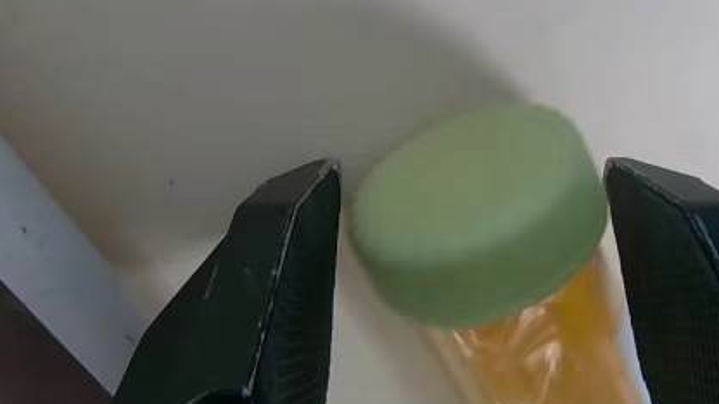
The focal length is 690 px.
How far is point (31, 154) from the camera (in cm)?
8.8
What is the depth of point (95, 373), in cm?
8.5
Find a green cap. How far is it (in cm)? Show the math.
Position in the image: (476, 218)
Opposite edges: (370, 272), (591, 162)
Span in pixels = sqrt((591 - 370)**2 + (272 - 162)**2) = 247 px
Physical span ~ 3.6 cm
Depth = focal length * physical span / span in pixels = 690 * 3.6 / 247 = 10.1 cm
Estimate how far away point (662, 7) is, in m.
0.11
